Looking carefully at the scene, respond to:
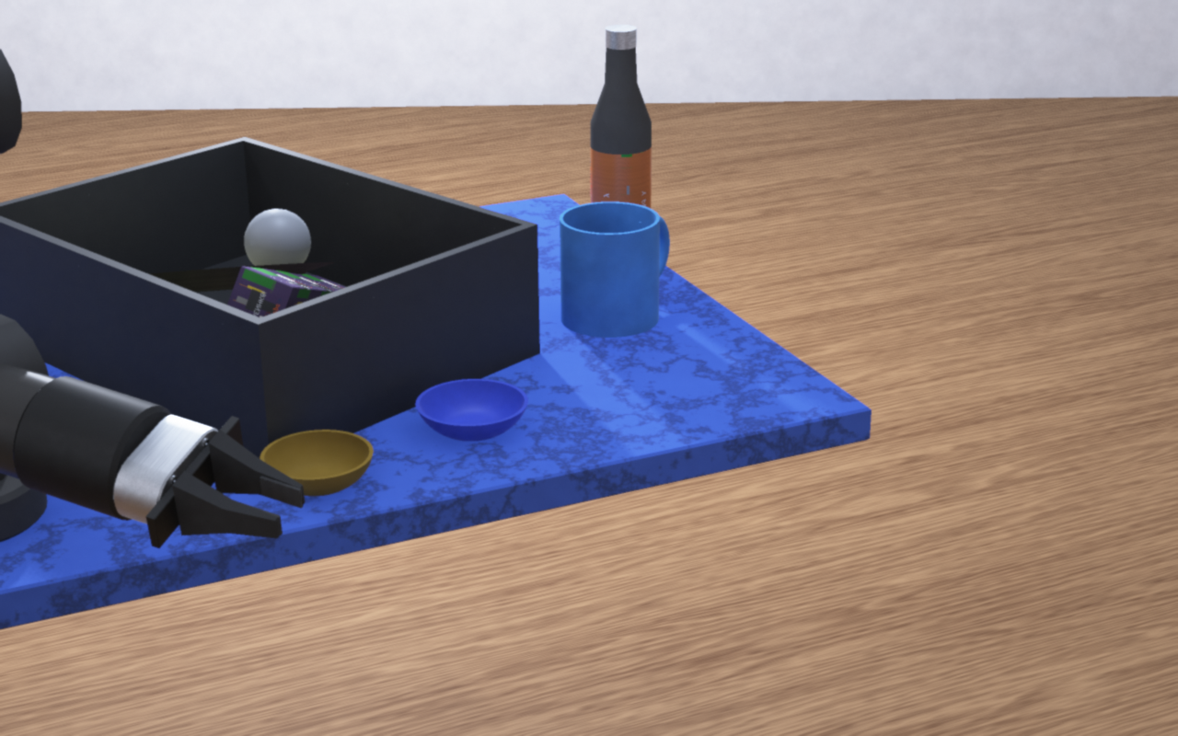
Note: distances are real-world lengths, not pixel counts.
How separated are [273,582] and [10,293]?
3.073ft

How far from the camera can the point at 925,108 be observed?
15.090 feet

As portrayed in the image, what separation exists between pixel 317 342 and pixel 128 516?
368 millimetres

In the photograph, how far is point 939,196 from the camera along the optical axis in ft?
12.964

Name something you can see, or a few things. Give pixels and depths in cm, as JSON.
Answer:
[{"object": "bottle", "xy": [620, 127], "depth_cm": 174.5}]

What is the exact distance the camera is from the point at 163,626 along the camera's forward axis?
2357 millimetres

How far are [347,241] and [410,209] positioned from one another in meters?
0.106

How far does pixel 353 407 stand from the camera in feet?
4.751

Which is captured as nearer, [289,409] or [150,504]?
[150,504]

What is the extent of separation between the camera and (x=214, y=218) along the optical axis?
5.870 feet

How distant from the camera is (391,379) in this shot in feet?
4.829

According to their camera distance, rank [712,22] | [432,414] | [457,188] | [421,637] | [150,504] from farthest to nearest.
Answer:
1. [712,22]
2. [457,188]
3. [421,637]
4. [432,414]
5. [150,504]

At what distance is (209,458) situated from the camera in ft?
3.493

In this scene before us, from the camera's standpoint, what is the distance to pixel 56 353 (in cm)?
157.2

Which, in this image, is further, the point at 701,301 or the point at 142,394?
the point at 701,301

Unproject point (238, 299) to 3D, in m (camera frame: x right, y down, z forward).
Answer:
(-0.281, -0.055, 1.463)

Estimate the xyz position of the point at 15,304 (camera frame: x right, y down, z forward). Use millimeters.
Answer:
(-502, -56, 1596)

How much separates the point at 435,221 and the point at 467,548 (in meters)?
0.988
